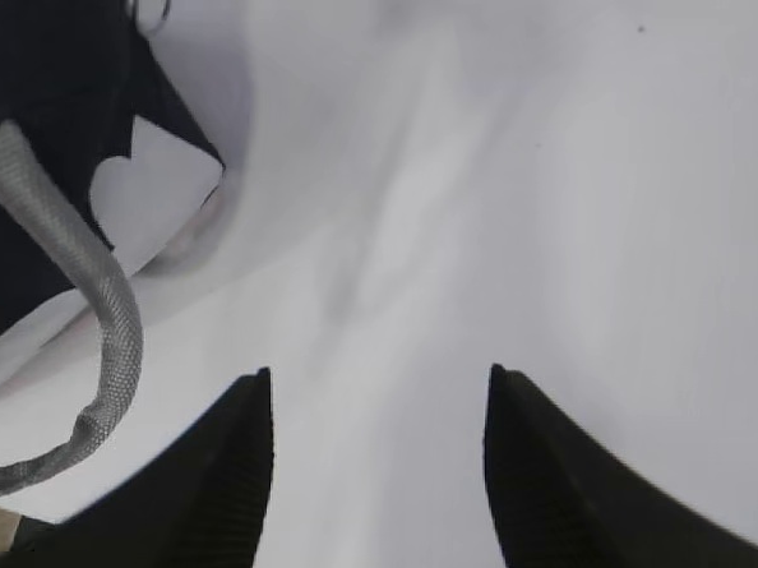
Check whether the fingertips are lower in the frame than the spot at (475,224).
yes
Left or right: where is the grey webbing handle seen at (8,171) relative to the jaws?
left
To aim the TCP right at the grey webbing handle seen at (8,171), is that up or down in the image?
up
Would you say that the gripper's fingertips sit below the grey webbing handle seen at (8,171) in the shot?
yes
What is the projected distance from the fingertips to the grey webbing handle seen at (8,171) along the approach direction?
12.4 cm
